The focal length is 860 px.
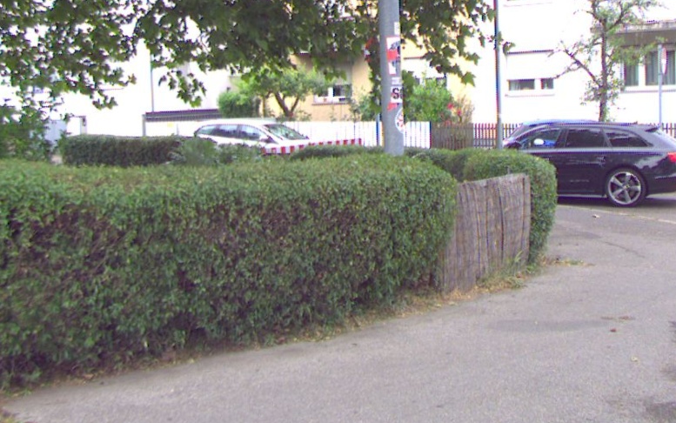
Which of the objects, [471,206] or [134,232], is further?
[471,206]

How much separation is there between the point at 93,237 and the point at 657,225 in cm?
886

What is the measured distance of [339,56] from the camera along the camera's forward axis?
10.7m

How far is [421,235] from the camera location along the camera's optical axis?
608cm

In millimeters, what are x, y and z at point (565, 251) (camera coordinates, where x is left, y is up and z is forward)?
(-2373, -394, 9157)

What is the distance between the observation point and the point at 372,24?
10365 mm

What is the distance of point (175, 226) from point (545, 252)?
17.3ft

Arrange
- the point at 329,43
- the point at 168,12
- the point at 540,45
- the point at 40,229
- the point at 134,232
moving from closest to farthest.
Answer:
the point at 40,229 < the point at 134,232 < the point at 168,12 < the point at 329,43 < the point at 540,45

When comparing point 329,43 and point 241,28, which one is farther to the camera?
point 329,43

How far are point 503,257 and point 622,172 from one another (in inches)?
350

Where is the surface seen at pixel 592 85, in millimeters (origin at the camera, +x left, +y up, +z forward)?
(-7243, 3454, 24541)

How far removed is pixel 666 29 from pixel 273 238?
77.3ft

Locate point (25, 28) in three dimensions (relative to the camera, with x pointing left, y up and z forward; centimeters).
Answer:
(562, 316, 1521)

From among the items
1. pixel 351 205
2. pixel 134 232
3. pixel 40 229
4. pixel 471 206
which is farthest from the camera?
pixel 471 206

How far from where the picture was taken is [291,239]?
5371mm

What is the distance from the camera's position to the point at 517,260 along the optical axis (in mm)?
7574

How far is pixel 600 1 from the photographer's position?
2300cm

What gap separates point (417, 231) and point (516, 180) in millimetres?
1879

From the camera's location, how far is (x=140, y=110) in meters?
35.7

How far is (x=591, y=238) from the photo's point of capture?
33.4ft

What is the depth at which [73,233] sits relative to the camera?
4.21m

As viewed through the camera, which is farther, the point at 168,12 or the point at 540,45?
the point at 540,45

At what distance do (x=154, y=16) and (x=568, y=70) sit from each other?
21090 mm
